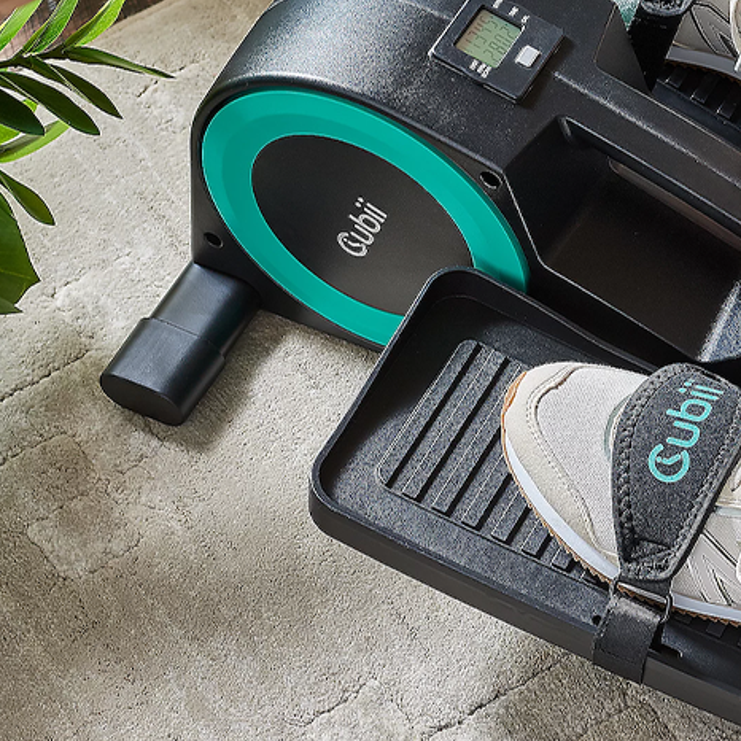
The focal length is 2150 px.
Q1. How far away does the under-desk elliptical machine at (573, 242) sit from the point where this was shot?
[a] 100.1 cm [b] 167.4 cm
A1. [a]

